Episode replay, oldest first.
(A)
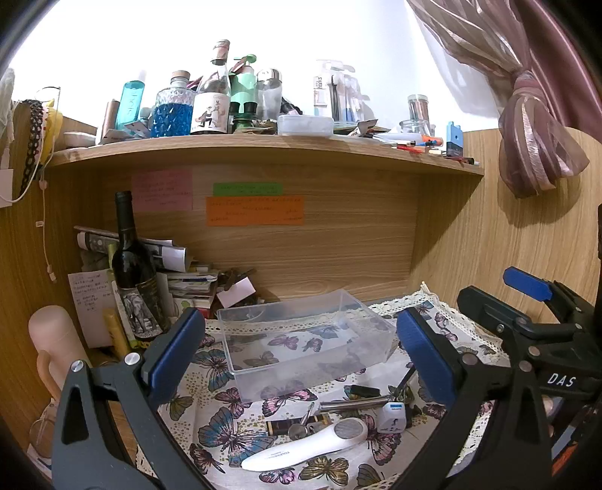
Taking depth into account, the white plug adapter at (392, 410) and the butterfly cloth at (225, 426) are 20.9cm apart.
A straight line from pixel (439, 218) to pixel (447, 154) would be 16.3cm long.
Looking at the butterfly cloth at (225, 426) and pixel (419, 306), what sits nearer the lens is the butterfly cloth at (225, 426).
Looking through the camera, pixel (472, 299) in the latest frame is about 11.0cm away.
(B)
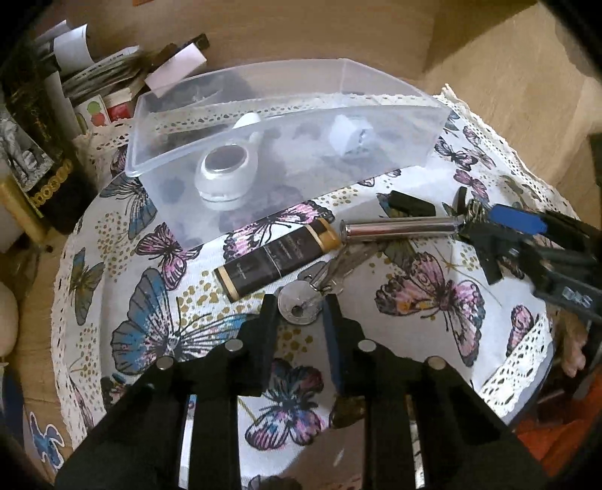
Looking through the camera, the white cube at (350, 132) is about 13.5cm away.
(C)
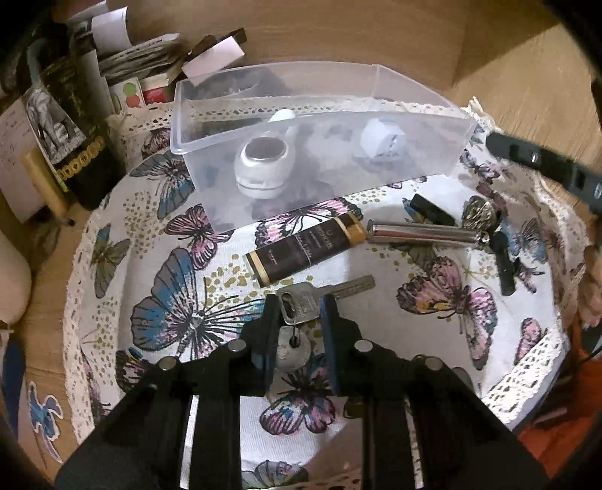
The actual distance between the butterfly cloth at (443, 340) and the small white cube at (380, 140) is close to 13.7cm.
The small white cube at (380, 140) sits 14.0cm from the camera.
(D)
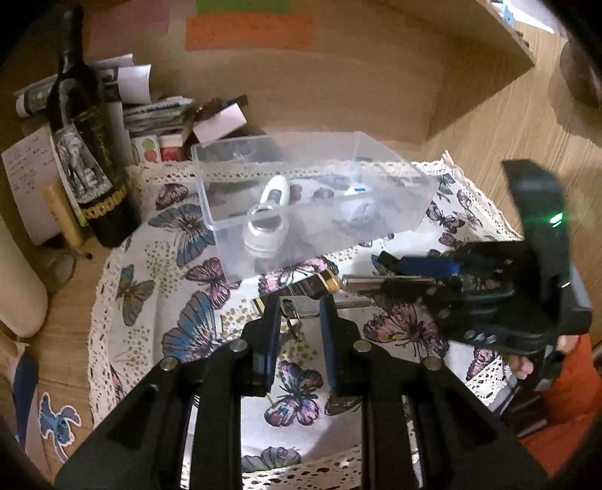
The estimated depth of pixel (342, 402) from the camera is 13.6cm.
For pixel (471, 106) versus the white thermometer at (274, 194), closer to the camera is the white thermometer at (274, 194).
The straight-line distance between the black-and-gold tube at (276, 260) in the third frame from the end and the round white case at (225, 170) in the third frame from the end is 5.8cm.
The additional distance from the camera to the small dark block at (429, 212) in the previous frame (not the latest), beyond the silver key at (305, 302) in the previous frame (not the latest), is 4.7cm.
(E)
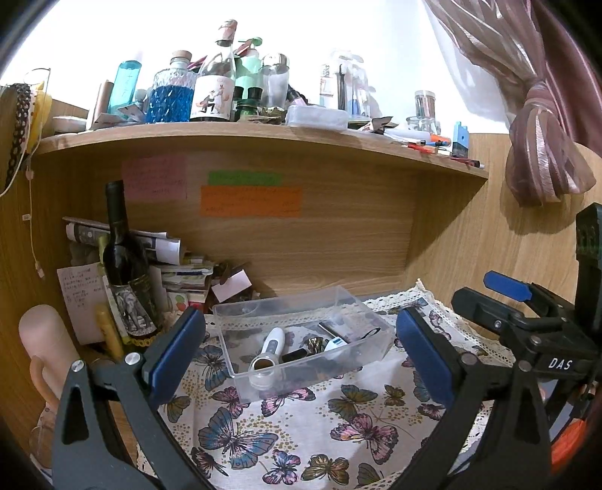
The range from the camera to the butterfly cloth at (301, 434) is 21.9cm.
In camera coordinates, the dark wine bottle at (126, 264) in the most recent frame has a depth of 24.3cm.
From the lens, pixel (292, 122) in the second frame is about 10.7cm away.
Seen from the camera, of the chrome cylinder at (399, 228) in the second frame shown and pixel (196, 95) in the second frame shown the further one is pixel (196, 95) in the second frame shown.
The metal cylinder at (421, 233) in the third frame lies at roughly 15.2cm from the camera.
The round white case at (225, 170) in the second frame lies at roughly 11.0cm from the camera.
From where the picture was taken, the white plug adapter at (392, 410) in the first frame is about 21.3cm away.
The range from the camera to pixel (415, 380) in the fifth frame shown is 30.0cm.
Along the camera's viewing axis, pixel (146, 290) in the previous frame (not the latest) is 17.9cm out.
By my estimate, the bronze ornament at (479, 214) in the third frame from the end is 15.7cm from the camera.
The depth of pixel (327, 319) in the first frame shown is 48.1cm.
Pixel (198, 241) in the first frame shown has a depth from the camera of 45.7cm.
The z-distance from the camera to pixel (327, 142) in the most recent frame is 24.1cm.
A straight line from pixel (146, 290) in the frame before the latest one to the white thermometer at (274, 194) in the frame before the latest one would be 17.6cm long.
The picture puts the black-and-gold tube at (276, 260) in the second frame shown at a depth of 13.3cm.
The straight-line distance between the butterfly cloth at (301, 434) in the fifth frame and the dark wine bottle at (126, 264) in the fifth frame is 31.6cm.
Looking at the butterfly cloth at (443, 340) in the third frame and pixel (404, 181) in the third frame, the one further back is pixel (404, 181) in the third frame.
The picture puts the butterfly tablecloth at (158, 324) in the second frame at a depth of 11.2cm.
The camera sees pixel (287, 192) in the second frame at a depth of 15.3cm.
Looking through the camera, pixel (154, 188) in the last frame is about 38.1cm away.
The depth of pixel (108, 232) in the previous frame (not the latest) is 20.0cm.
